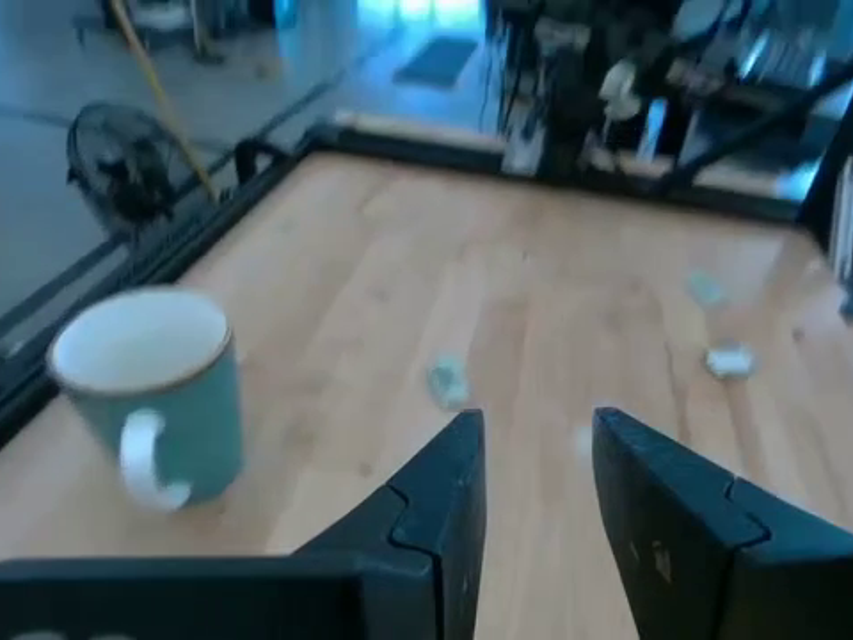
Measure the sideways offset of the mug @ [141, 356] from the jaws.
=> 0.200m left
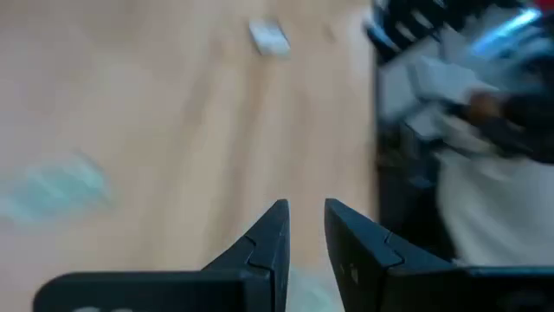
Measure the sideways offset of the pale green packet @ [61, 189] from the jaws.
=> 0.161m left
